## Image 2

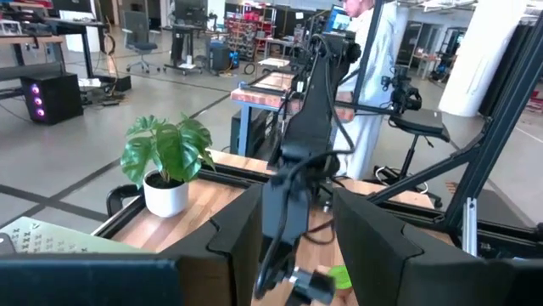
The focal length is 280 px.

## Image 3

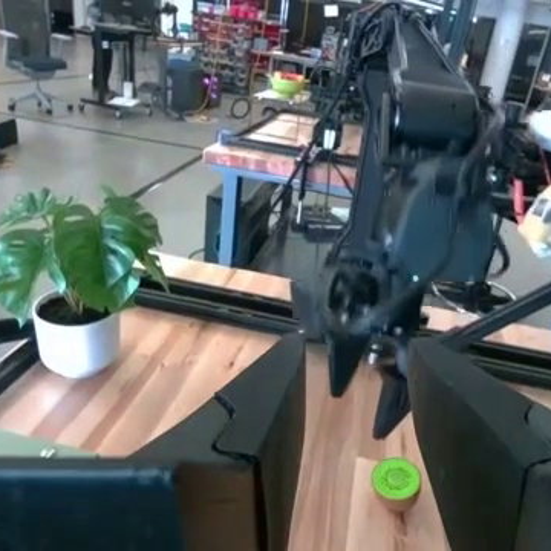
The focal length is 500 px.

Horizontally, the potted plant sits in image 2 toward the left.
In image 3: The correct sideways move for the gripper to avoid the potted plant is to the right.
